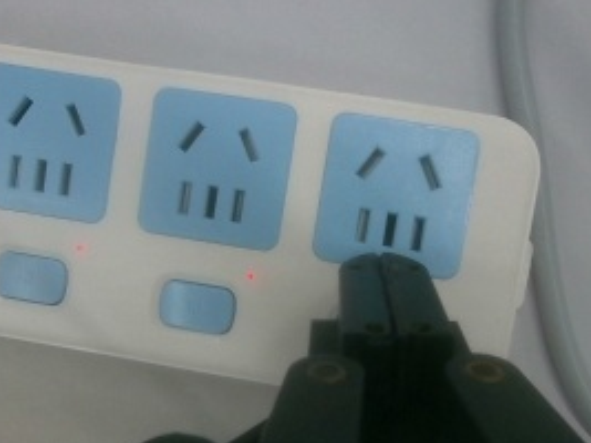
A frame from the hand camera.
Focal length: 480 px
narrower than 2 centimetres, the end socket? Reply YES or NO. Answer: NO
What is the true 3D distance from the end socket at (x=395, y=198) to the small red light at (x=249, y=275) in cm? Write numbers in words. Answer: Four centimetres
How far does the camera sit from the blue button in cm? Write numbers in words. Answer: Eleven centimetres
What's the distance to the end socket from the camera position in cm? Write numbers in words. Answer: Eleven centimetres
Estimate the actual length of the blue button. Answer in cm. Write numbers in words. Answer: Two centimetres
